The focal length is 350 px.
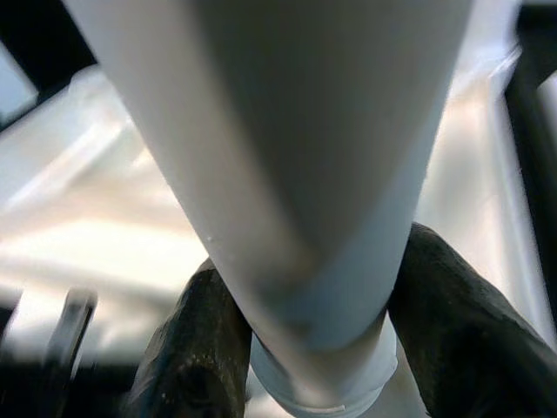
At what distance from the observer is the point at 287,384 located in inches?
3.10

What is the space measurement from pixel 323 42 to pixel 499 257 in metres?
0.205

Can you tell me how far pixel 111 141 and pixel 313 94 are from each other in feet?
1.218

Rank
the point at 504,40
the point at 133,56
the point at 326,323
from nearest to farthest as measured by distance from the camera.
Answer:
the point at 133,56
the point at 326,323
the point at 504,40

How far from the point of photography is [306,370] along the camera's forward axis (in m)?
0.072

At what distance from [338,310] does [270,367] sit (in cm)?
2.7

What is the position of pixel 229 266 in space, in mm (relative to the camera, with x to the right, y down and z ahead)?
(-8, 10, 58)

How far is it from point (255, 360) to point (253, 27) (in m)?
0.069

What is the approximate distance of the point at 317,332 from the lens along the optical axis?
6.3cm

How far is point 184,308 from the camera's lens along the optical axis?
0.061 m

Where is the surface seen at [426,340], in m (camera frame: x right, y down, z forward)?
(0.026, 0.024, 0.062)

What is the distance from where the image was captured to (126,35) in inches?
1.56

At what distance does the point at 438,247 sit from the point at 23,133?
1.366 ft

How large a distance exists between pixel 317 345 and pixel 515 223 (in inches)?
8.03

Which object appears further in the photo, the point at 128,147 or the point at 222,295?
the point at 128,147

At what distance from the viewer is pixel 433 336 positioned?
6.0 centimetres

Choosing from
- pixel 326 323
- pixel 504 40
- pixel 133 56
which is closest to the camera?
pixel 133 56

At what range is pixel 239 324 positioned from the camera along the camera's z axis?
0.064 m

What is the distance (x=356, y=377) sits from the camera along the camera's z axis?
7.8 cm

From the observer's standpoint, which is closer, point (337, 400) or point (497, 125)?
point (337, 400)

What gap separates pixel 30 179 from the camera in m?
0.321

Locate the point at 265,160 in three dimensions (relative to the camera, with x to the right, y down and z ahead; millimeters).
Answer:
(-2, -6, 48)

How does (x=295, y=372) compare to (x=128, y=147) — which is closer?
(x=295, y=372)
